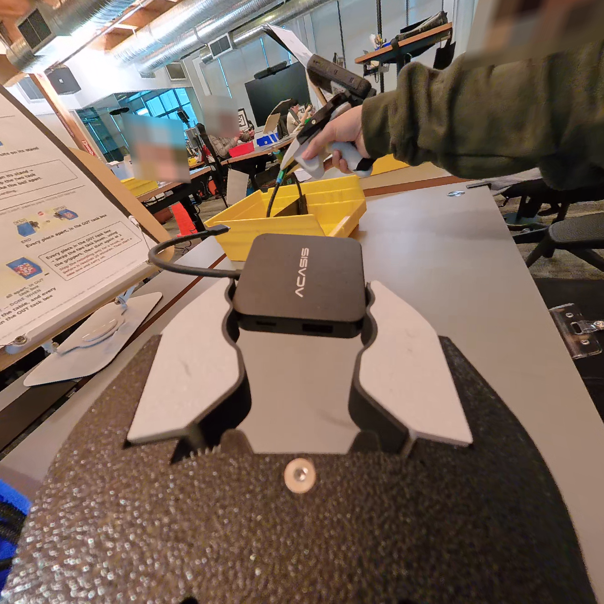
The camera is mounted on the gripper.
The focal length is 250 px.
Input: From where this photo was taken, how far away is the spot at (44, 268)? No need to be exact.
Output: approx. 0.35 m
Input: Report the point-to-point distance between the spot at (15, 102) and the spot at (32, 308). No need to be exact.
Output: approx. 0.34 m
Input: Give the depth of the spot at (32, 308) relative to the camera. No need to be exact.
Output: approx. 0.33 m
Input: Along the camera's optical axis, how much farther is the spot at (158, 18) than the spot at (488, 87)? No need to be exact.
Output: approx. 4.47 m
